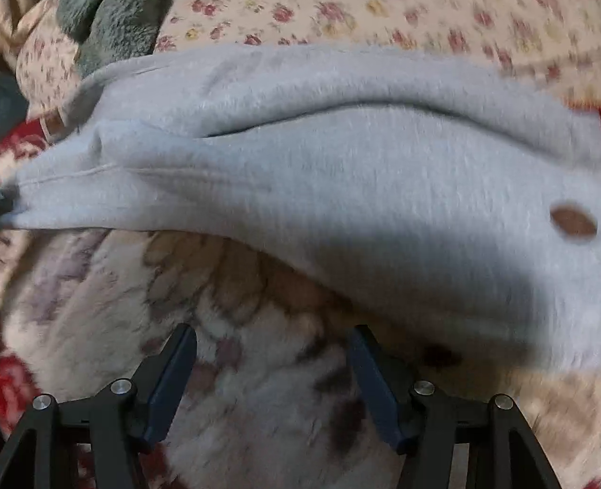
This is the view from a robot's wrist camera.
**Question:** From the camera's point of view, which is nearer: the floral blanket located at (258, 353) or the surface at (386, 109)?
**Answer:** Between the floral blanket located at (258, 353) and the surface at (386, 109), the lens is nearest to the floral blanket located at (258, 353).

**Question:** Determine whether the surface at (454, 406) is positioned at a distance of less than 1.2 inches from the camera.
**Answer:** No.

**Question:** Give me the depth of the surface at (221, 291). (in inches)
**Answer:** The range from the camera to the surface at (221, 291) is 6.4 inches.

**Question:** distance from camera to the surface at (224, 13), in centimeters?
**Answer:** The z-distance from the camera to the surface at (224, 13) is 30.4 centimeters.

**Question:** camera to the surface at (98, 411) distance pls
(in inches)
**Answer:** The camera is separated from the surface at (98, 411) by 2.2 inches.

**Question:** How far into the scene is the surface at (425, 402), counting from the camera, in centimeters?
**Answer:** In camera coordinates, the surface at (425, 402) has a depth of 6.9 centimeters.

